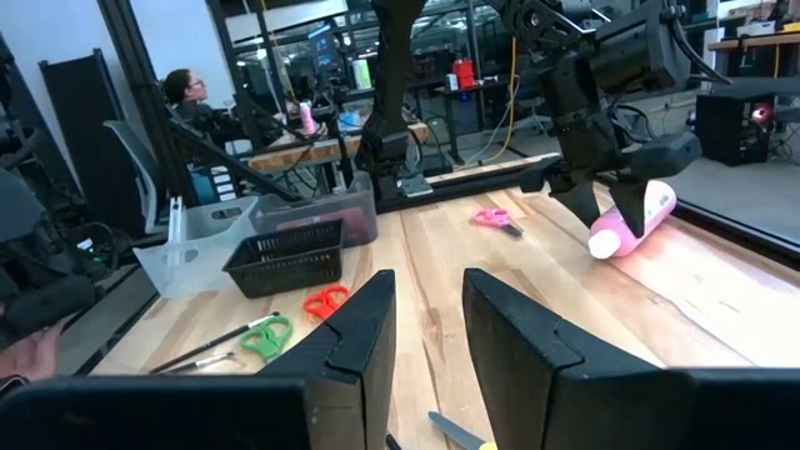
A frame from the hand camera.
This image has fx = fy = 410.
<question>Which way and how far, on each of its three axes, should the hand travel to reach the green scissors? No need to be exact. Answer in a sentence.</question>
<answer>It needs 15 centimeters to the left, 21 centimeters down and 26 centimeters forward.</answer>
<question>The pink paint bottle at (613, 241): still ahead of the fingertips after they advance 20 centimeters in the direction they face?</question>
<answer>Yes</answer>
<question>Exercise: find the lateral displacement from the fingertips to the pink paint bottle at (613, 241). No need to be exact. Tell me briefly.</question>
<answer>About 23 centimeters to the right.</answer>
